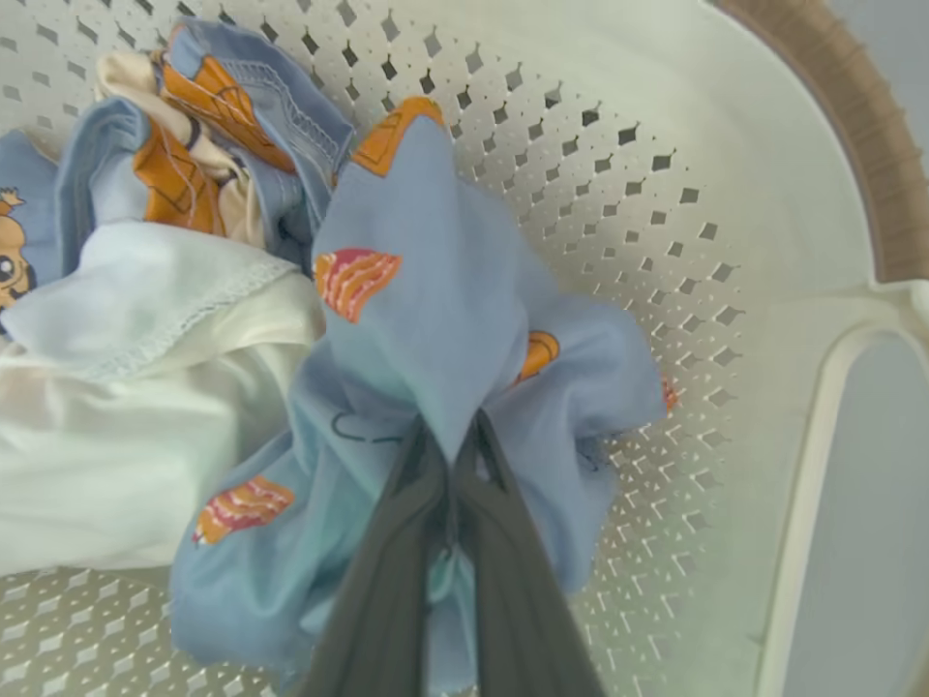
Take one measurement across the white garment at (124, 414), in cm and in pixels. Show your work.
Real size ≈ 9.6 cm
Endpoints: (55, 565), (207, 235)
Size in the image = √((207 - 55)² + (565 - 235)²) = 363 px
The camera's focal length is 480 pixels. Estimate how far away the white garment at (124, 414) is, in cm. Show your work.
Distance from the camera = focal length · real size / size in the image = 480 · 9.6 / 363 = 12.7 cm
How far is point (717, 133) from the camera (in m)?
0.105
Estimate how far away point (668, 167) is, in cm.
11.8
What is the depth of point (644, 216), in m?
0.132
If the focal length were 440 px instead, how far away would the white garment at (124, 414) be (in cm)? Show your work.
Distance from the camera = focal length · real size / size in the image = 440 · 9.6 / 363 = 11.6 cm
